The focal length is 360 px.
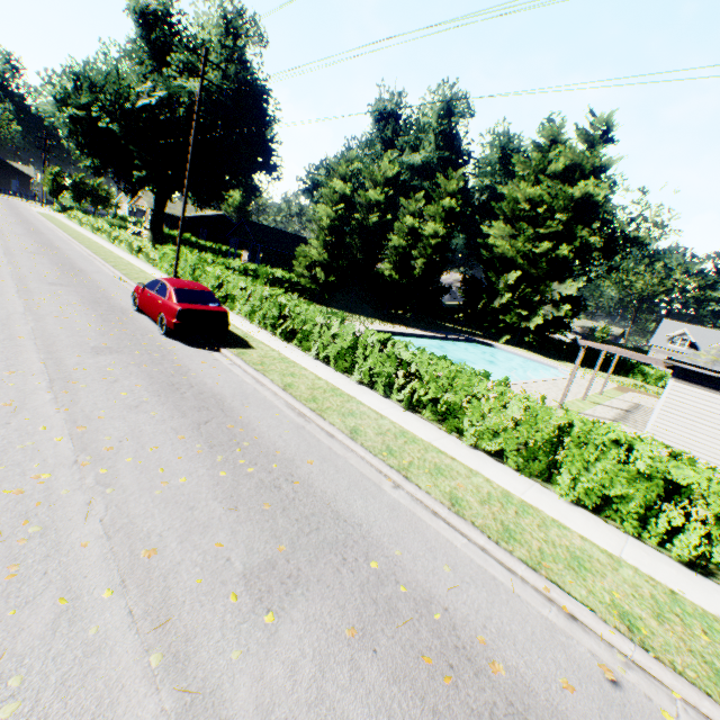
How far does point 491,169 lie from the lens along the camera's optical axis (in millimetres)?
57531

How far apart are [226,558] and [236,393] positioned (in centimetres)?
504

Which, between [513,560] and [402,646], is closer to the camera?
[402,646]

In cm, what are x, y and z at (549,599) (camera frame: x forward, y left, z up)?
(493, -260, -328)

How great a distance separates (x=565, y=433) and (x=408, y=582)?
583 centimetres

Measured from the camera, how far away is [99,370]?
314 inches

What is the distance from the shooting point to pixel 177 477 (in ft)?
17.4

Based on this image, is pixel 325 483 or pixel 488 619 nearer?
pixel 488 619

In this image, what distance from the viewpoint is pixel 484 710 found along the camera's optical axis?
335 cm

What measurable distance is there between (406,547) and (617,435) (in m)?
4.92

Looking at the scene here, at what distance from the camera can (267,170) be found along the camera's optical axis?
4819cm

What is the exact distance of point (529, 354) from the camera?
3659cm

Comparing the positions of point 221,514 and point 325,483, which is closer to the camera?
point 221,514

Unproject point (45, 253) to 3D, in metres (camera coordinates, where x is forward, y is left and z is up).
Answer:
(20.19, 17.63, 5.96)

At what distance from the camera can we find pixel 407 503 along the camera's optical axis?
623 cm

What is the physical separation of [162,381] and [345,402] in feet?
14.7

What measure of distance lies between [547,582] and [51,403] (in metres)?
8.46

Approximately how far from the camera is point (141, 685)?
9.38ft

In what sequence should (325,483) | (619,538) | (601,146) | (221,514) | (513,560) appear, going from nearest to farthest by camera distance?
(221,514) < (513,560) < (325,483) < (619,538) < (601,146)

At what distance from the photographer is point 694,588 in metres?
5.83

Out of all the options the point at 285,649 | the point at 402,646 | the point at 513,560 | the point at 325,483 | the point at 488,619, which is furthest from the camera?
the point at 325,483

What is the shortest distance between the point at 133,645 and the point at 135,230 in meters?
65.2

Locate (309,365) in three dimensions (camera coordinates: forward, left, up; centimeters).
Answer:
(1236, 172, -17)
